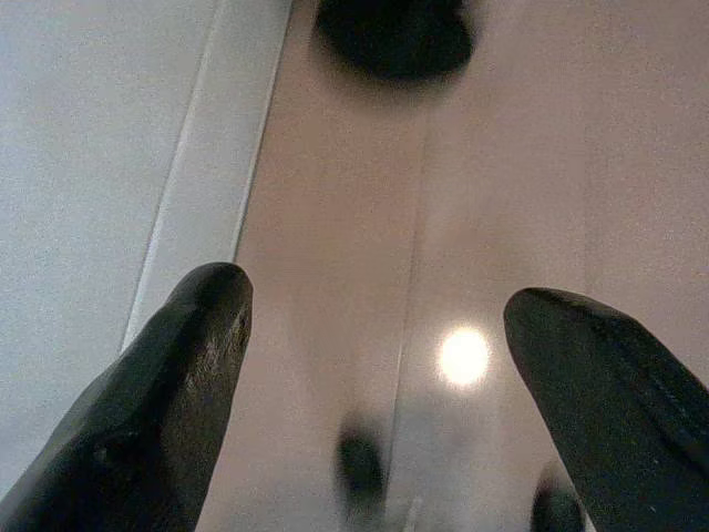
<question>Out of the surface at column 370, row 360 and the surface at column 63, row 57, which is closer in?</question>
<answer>The surface at column 63, row 57</answer>
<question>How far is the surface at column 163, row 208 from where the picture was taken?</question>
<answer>45.9 cm</answer>
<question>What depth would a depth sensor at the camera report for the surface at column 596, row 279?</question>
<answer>70.6 cm</answer>
